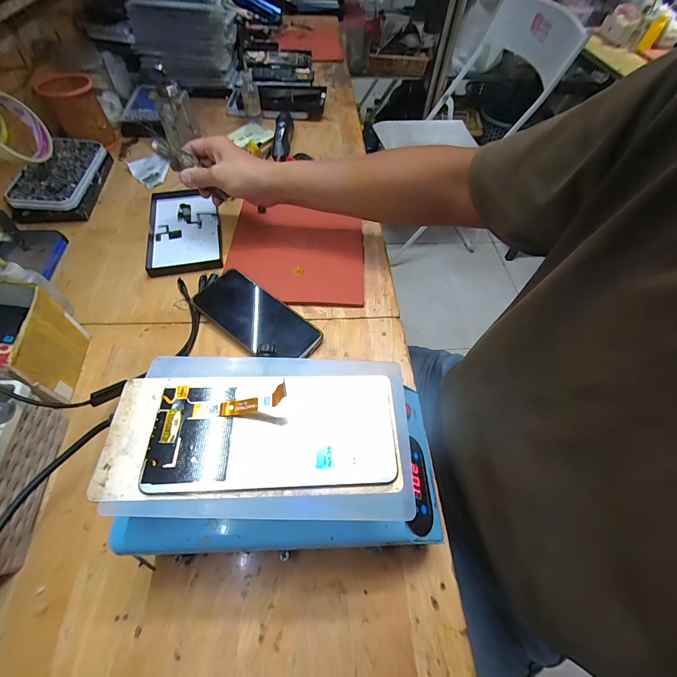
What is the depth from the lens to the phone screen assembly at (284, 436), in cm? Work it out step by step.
Edge pixels: (150, 437), (395, 429)
Actual size parallel to the image plane ≈ 15.9 cm
Apparent size = √((395 − 150)² + (437 − 429)²) = 245 px
Focal length ≈ 330 px
Depth = focal length × actual size / apparent size = 330 × 15.9 / 245 = 21.4 cm
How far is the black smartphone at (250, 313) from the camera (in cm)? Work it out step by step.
Edge pixels: (210, 282), (307, 357)
Actual size parallel to the image plane ≈ 15.6 cm
Apparent size = √((307 − 210)² + (357 − 282)²) = 123 px
Depth = focal length × actual size / apparent size = 330 × 15.6 / 123 = 41.9 cm
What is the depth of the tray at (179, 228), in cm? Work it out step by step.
Edge pixels: (185, 190), (185, 273)
Actual size parallel to the image plane ≈ 12.9 cm
Apparent size = 273 − 190 = 83 px
Depth = focal length × actual size / apparent size = 330 × 12.9 / 83 = 51.3 cm
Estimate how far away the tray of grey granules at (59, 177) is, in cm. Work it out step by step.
Edge pixels: (8, 186), (104, 185)
Actual size parallel to the image plane ≈ 16.1 cm
Apparent size = √((104 − 8)² + (186 − 185)²) = 96 px
Depth = focal length × actual size / apparent size = 330 × 16.1 / 96 = 55.3 cm
